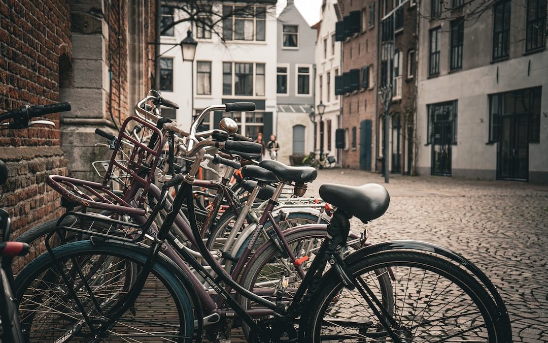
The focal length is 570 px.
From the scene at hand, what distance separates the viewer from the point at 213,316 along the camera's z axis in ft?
9.19

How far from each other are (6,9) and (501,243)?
571 centimetres

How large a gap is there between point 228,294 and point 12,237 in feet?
6.85

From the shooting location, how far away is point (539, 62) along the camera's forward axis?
690 inches

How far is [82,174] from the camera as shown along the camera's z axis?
6.56 m

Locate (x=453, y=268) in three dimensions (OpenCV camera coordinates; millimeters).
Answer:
(727, 392, 2293)

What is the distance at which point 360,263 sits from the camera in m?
2.39

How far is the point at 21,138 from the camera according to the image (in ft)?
15.5

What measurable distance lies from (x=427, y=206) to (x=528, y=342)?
317 inches

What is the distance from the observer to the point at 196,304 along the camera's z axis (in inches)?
98.3

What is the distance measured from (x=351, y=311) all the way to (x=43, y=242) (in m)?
1.86

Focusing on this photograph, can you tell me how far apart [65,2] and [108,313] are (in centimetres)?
487

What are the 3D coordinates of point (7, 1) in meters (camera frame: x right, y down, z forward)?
(-1.95, -1.25, 4.16)

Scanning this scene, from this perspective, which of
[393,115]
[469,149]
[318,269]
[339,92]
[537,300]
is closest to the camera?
[318,269]

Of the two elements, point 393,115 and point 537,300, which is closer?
point 537,300

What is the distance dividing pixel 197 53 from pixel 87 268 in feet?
125

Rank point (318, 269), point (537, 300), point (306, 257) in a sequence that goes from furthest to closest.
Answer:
point (537, 300)
point (306, 257)
point (318, 269)

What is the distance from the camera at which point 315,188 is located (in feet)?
49.4

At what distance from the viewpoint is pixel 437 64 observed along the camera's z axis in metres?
24.3

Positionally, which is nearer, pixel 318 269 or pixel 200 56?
pixel 318 269

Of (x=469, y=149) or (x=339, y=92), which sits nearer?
(x=469, y=149)

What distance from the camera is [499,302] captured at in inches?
90.6

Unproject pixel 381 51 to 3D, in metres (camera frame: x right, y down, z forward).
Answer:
(5.68, -6.33, 29.88)
